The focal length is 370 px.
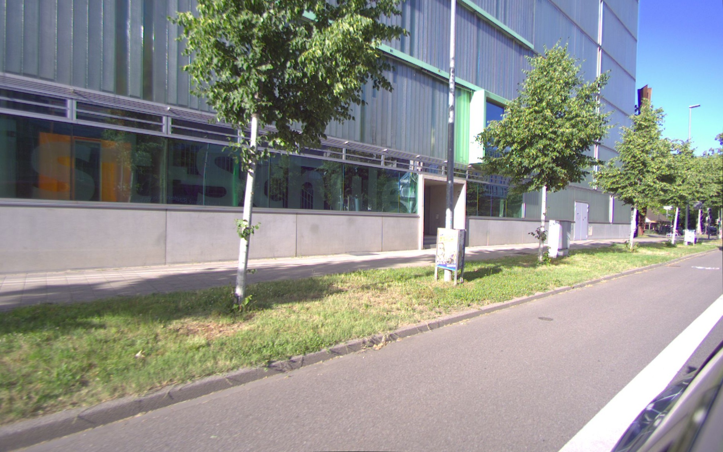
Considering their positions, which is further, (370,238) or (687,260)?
(687,260)

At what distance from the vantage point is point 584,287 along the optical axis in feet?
28.5

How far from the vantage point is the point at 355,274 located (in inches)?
338

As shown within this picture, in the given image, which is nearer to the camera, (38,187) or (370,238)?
(38,187)

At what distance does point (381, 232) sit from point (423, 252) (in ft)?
5.64

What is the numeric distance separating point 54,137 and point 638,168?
73.8ft

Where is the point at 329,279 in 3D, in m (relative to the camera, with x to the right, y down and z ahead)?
(-0.57, 1.17, 7.92)

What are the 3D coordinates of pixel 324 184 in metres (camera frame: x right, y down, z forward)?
(-1.66, -1.86, 19.20)

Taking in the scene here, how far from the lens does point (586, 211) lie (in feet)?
89.7

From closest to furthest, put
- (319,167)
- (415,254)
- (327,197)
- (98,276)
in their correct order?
1. (98,276)
2. (415,254)
3. (319,167)
4. (327,197)

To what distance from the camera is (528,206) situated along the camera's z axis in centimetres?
2181

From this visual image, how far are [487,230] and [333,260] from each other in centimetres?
1078

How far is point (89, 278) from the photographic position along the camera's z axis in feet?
23.5

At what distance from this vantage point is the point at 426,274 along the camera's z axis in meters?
9.38

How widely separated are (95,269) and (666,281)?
13.9m

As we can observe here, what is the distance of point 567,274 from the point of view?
32.0 feet

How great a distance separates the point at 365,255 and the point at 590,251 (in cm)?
1074

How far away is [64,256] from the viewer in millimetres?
8037

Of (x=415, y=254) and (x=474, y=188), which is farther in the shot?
(x=474, y=188)

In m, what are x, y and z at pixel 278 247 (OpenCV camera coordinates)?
(-2.38, 0.76, 11.34)

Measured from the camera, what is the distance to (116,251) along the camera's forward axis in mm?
8635

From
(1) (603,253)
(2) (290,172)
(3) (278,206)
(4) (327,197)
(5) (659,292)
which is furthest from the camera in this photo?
(2) (290,172)

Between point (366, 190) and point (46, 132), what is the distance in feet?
44.2
